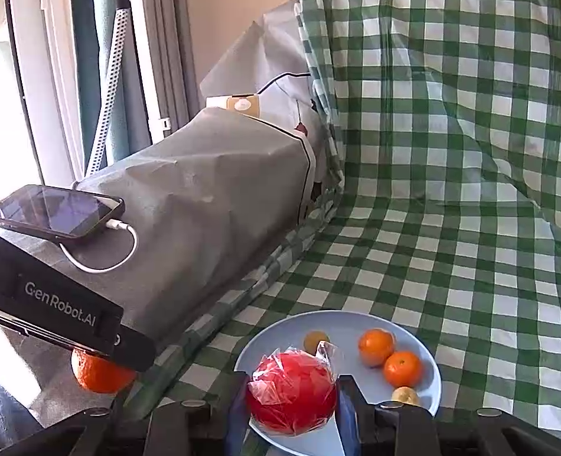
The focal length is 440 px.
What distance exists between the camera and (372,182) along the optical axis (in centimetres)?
73.6

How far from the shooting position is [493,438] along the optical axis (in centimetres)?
7.3

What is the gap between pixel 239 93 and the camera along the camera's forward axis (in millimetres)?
836

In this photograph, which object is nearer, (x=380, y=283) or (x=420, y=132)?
(x=380, y=283)

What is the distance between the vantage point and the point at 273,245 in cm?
60.3

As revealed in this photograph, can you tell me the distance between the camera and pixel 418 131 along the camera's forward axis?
697mm

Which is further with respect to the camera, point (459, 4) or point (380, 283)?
point (459, 4)

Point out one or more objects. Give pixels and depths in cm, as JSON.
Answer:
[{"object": "plate", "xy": [316, 443], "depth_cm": 34.0}]

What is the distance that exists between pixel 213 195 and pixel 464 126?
416 mm

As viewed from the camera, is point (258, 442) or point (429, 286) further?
point (429, 286)

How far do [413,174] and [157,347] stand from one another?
0.489 meters

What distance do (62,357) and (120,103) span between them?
0.717m

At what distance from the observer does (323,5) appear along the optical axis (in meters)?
0.730

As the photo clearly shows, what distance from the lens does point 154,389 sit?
38.6cm

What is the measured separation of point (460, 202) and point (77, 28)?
0.892 meters

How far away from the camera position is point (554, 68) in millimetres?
567

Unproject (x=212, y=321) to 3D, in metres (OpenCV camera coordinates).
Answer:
(-0.074, 0.100, 0.468)

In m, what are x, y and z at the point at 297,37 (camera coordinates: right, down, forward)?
(0.028, -0.352, 0.760)
